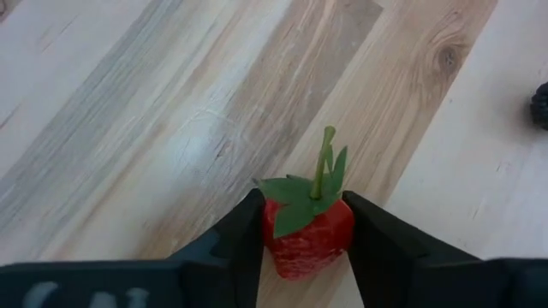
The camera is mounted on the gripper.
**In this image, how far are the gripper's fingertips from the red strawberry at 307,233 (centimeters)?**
About 2.8 centimeters.

